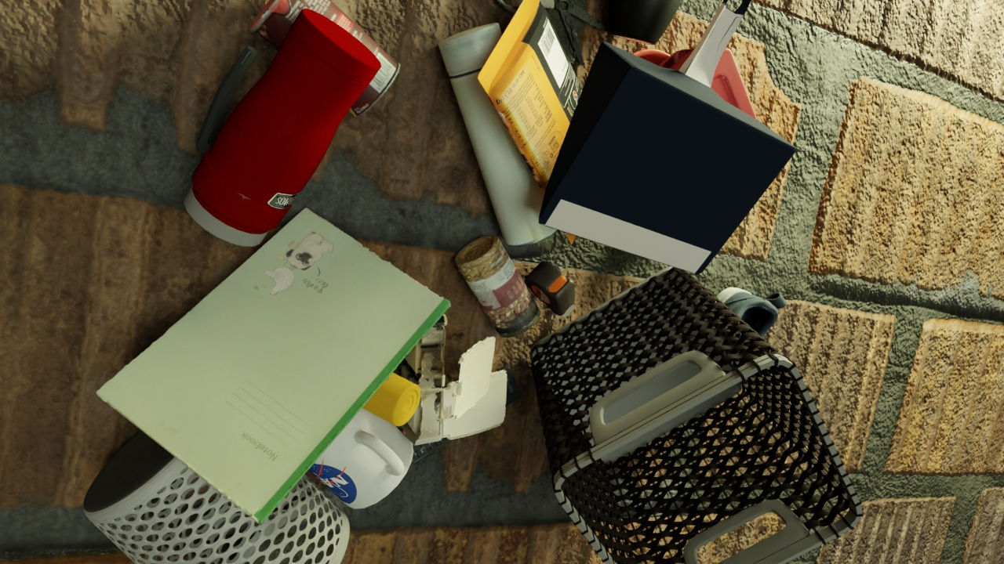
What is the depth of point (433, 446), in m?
0.824
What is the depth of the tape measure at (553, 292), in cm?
83.8
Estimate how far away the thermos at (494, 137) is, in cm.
76.7
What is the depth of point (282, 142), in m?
0.581
